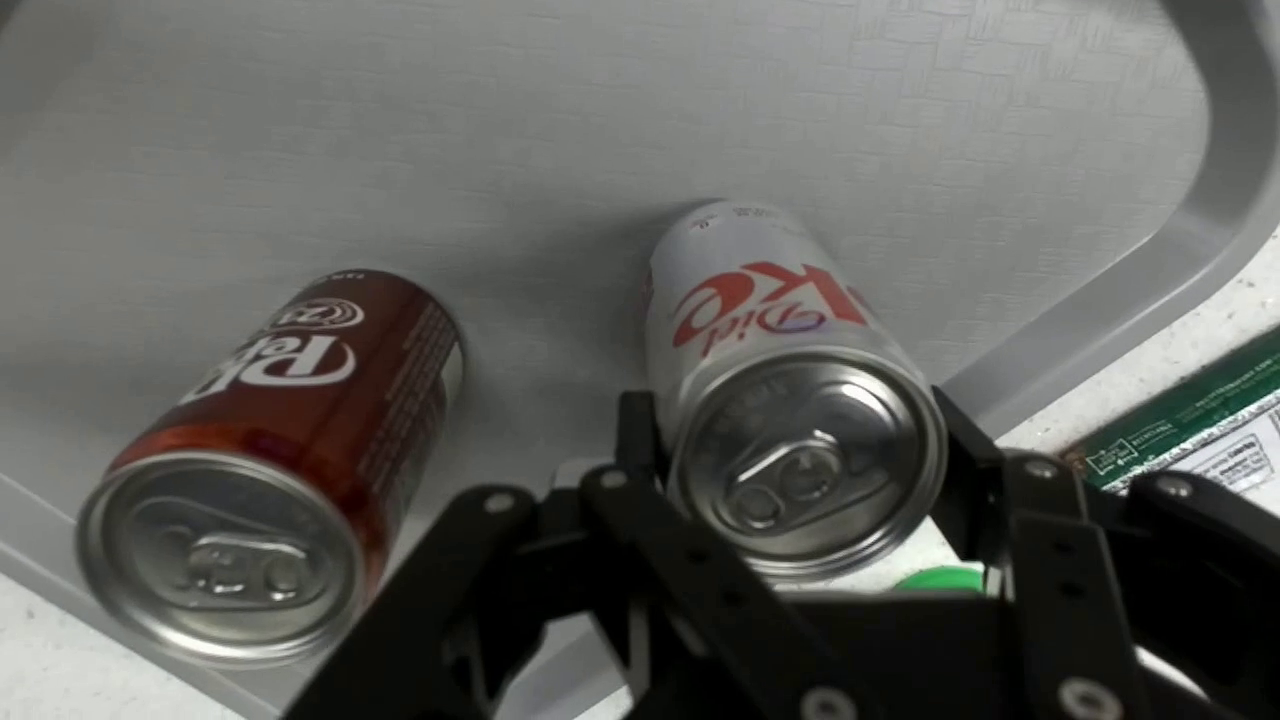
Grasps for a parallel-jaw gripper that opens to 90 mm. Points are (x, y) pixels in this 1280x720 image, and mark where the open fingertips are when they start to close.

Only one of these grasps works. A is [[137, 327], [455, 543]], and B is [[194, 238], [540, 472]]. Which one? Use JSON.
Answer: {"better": "A", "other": "slips"}

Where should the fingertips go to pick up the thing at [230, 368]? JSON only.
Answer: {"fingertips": [[119, 387], [426, 555]]}

